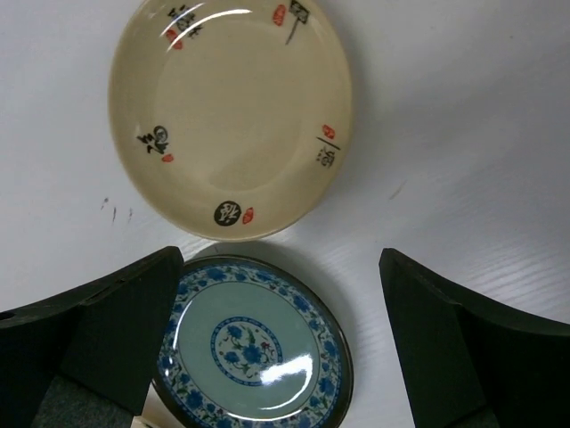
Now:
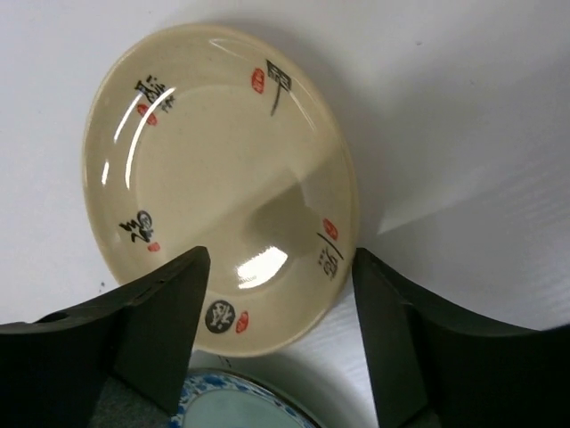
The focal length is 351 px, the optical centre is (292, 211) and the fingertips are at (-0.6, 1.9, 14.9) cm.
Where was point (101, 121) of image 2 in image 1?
[134, 42]
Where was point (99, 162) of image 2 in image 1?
[124, 80]
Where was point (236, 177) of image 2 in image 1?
[251, 97]
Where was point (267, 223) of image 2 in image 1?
[274, 135]
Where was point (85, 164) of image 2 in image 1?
[112, 81]
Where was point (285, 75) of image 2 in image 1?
[304, 9]
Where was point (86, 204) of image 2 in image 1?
[109, 115]
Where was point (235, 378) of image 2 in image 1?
[238, 265]
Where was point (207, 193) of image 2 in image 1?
[223, 110]
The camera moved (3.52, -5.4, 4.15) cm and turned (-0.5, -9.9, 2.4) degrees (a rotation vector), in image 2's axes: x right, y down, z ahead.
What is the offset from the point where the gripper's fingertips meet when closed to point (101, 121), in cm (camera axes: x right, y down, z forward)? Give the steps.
Match in image 1: (134, 42)
Lens distortion: small
Corrected for the turn = (134, 42) rotated by (0.5, 9.9, -2.4) degrees = (195, 54)
Parallax in x = 195 - 101 = 94 px
Pixels from centre = 195 - 292 = -97 px
Depth = (focal length * move right - pixels from centre * move ahead) / parallax = (351 * 3.52 - (-97) * 4.15) / 94 = (1235.52 - (-402.55)) / 94 = 1638.07 / 94 = 17.4 cm
Right of the camera = (x - centre x) * depth / focal length = (101 - 292) * 17.4 / 351 = -9.5 cm
Down from the camera = (y - centre y) * depth / focal length = (121 - 211) * 17.4 / 351 = -4.5 cm
Offset = (right, down, depth) - fingertips = (-9.5, -4.5, 17.4) - (-0.6, 1.9, 14.9) = (-8.9, -6.4, 2.5) cm
Between the fingers? no
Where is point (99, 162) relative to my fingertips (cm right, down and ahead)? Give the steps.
Match in image 1: (124, 80)
Lens distortion: small
Corrected for the turn = (124, 80) rotated by (0.5, 9.9, -2.4) degrees = (188, 91)
Parallax in x = 188 - 99 = 89 px
Pixels from centre = 188 - 292 = -104 px
Depth = (focal length * move right - pixels from centre * move ahead) / parallax = (351 * 3.52 - (-104) * 4.15) / 89 = (1235.52 - (-431.6)) / 89 = 1667.12 / 89 = 18.7 cm
Right of the camera: about -10.4 cm
Down from the camera: about -2.6 cm
Offset = (right, down, depth) - fingertips = (-10.4, -2.6, 18.7) - (-0.6, 1.9, 14.9) = (-9.8, -4.5, 3.8) cm
Between the fingers? no
